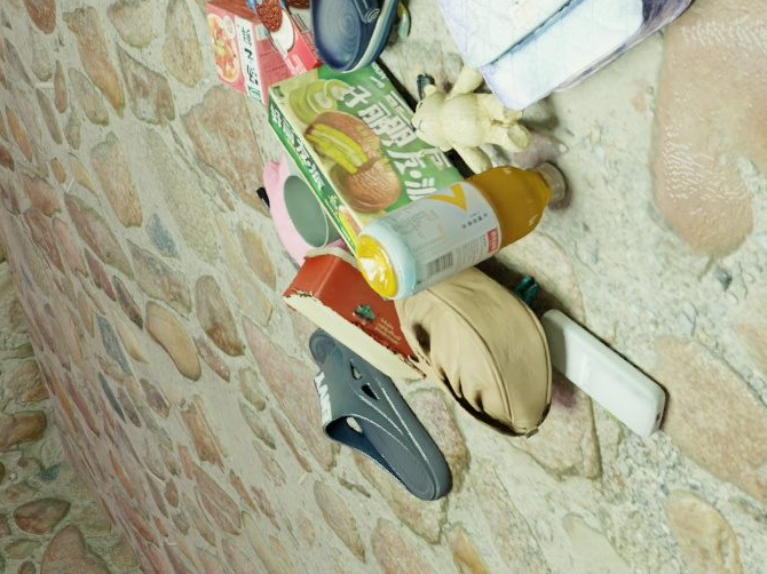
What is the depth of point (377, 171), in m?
0.971
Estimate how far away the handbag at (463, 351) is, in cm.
100.2
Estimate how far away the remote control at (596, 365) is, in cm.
92.7
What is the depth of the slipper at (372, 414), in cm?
130.4
